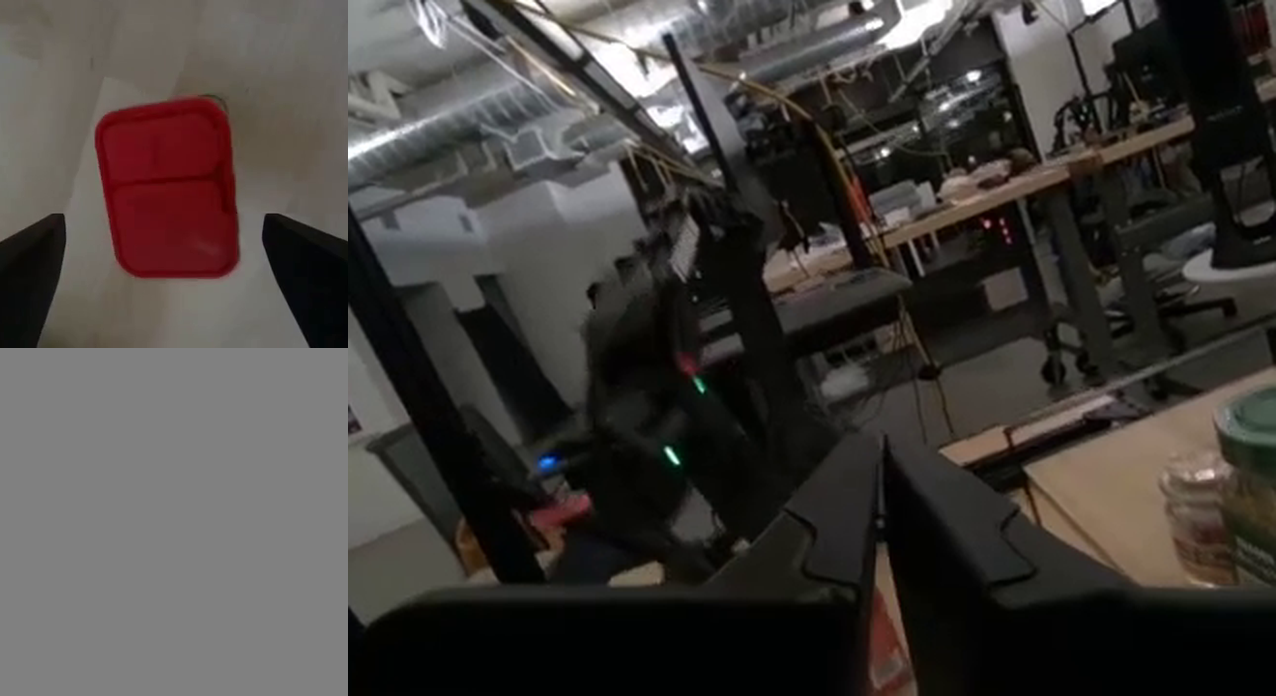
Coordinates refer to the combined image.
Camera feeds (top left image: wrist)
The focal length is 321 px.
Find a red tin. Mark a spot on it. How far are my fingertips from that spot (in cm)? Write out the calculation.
Where the fingertips would meet: pixel (166, 228), depth: about 11.0 cm
Red tin: pixel (169, 188), depth: about 11.4 cm
Ahead = object depth - fingertip depth = 11.4 - 11.0 = 0.4 cm
Right of the fingertips: about 0.2 cm
Down from the fingertips: about -1.3 cm
Distance = sqrt(ahead^2 + right^2 + down^2) = sqrt(0.4^2 + 0.2^2 + (-1.3)^2) = 1.4 cm
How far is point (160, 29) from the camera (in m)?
0.182
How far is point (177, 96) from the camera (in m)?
0.188
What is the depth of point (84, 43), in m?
0.196
